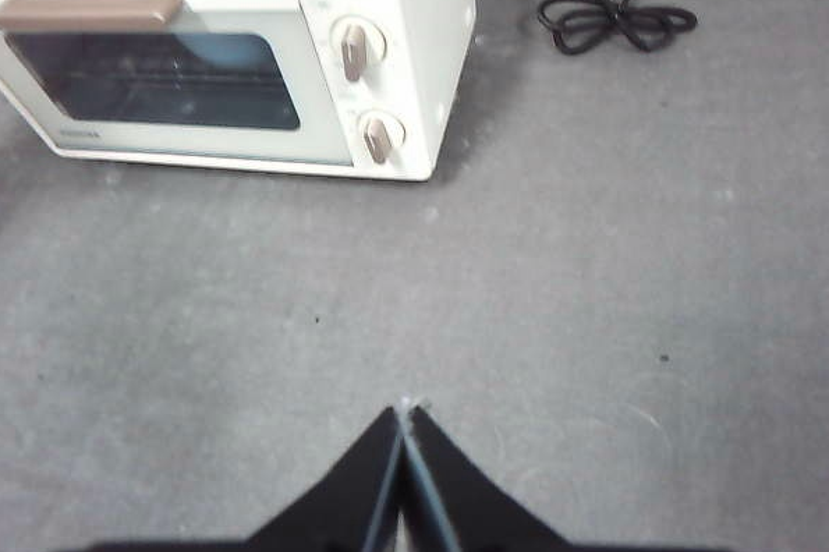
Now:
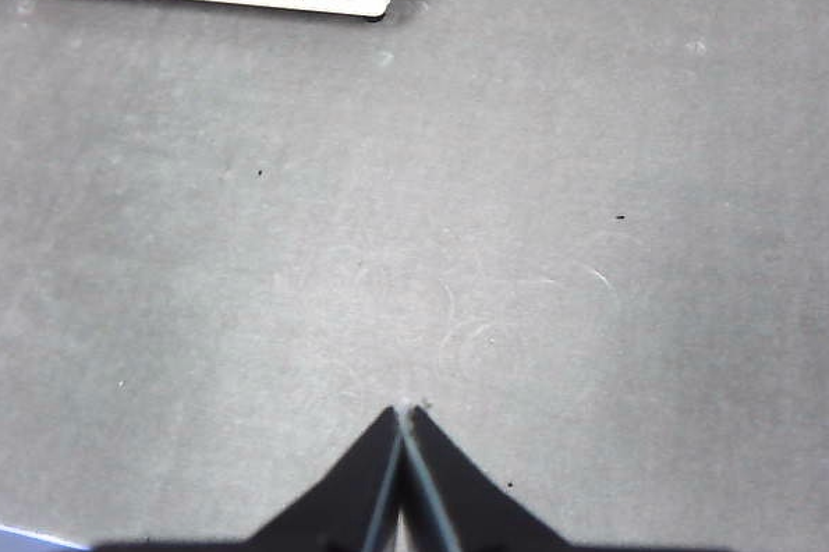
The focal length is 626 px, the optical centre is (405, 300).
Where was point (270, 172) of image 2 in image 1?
[327, 319]
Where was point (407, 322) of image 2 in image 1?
hidden
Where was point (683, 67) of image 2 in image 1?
[712, 214]
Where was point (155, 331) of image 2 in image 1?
[216, 475]
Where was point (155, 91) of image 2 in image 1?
[224, 248]
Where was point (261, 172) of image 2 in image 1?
[318, 319]
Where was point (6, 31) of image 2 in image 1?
[95, 198]
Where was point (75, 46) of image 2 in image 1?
[156, 211]
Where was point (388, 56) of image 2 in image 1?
[433, 212]
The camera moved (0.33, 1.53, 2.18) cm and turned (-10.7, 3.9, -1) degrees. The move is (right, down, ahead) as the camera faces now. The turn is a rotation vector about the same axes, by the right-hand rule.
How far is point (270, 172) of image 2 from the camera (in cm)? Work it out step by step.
In image 1: (327, 319)
Lens distortion: small
Without the rotation = (327, 319) rotated by (10.7, -3.9, 1) degrees = (283, 199)
Disparity in y = 199 - 172 = 27 px
Pixels from centre = 199 - 300 = -101 px
Depth = (focal length * move down - pixels from centre * move ahead) / disparity = (626 * 1.53 - (-101) * 2.18) / 27 = (957.78 - (-220.18)) / 27 = 1177.96 / 27 = 43.6 cm
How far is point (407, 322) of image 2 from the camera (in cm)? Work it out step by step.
In image 1: hidden, so can't triangulate
Depth: about 39.3 cm
